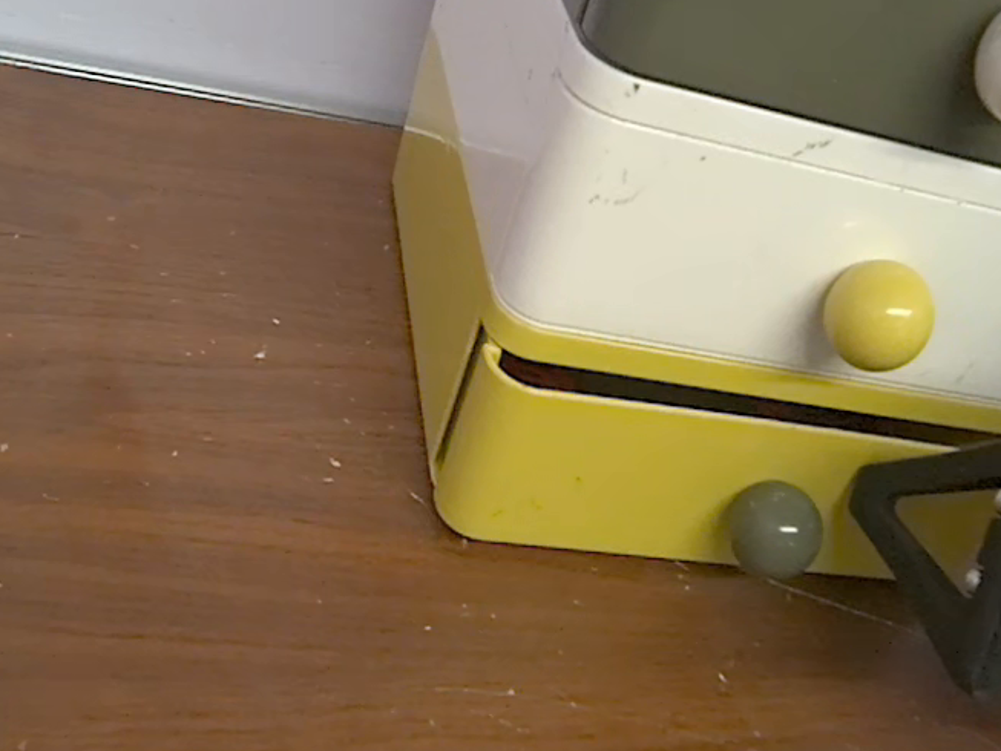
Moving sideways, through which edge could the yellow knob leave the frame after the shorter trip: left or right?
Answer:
right
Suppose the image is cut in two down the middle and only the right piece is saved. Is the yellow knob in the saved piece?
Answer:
yes
